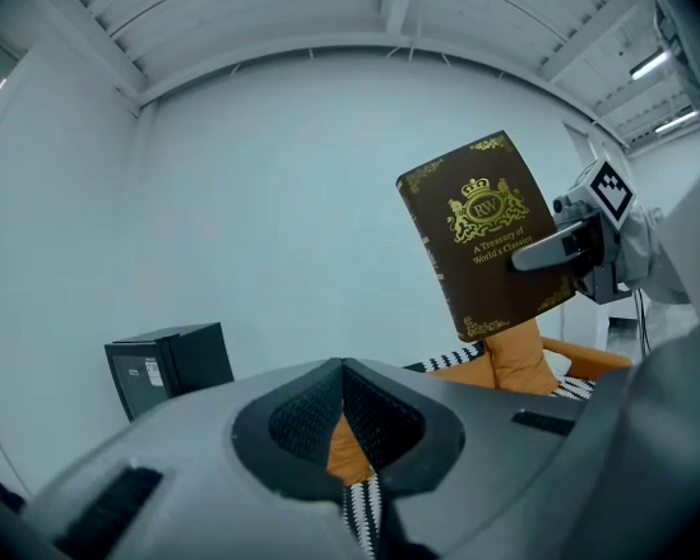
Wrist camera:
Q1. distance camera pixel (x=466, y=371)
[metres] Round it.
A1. Estimated at 0.76 m.

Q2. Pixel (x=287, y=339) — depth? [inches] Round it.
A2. 33 in, roughly.

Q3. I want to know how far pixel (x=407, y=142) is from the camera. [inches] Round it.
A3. I'd estimate 35 in.

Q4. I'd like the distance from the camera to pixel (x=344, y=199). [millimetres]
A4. About 860 mm from the camera.

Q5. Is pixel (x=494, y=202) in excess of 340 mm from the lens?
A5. No

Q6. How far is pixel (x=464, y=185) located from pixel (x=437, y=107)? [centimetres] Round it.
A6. They're about 127 cm apart.

